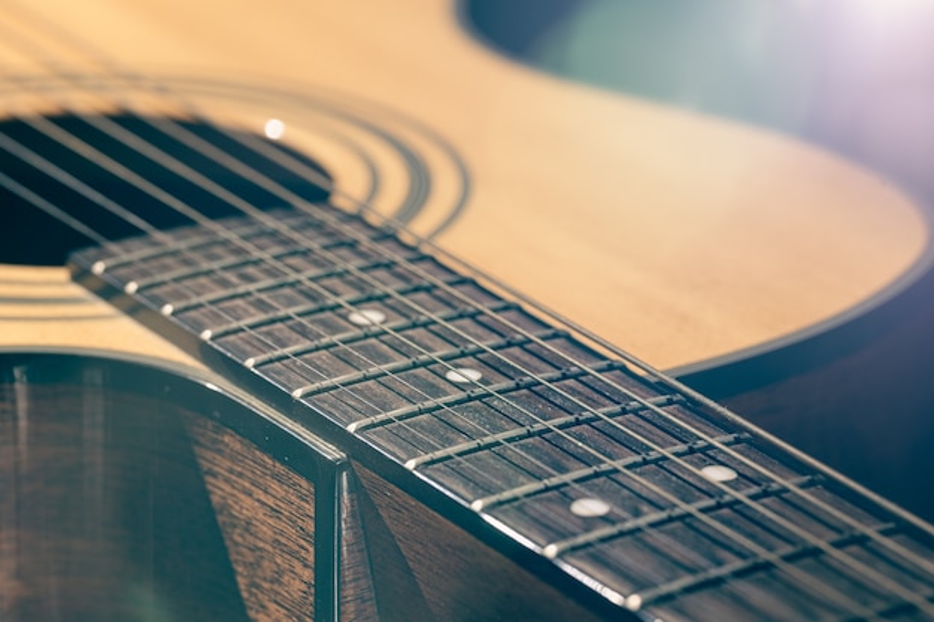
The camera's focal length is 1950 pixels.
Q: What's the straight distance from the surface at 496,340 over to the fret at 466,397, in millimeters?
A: My estimate is 26mm.
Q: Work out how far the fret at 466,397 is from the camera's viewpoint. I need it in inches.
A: I'd say 14.2in.
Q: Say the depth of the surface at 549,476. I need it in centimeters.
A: Somewhere near 33.8cm.
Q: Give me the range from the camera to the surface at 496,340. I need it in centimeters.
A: 38.5cm.
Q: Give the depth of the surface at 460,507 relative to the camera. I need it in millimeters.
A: It's 334mm away.
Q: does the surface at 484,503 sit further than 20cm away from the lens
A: Yep
